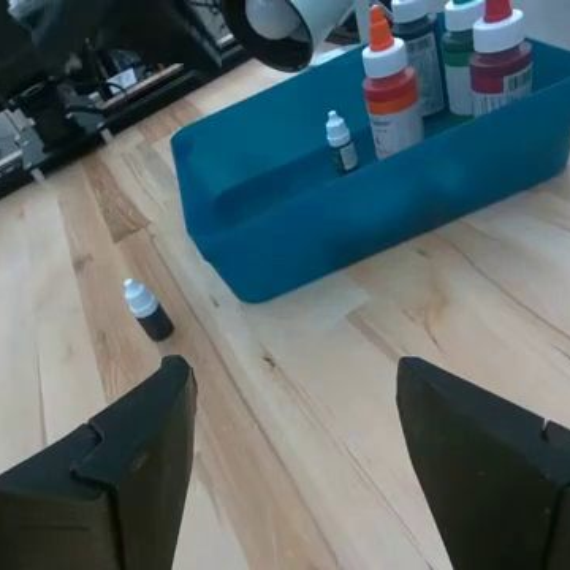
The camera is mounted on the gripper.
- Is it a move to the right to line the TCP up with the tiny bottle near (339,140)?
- Yes.
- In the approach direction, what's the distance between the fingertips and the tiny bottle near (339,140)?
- ~0.326 m.
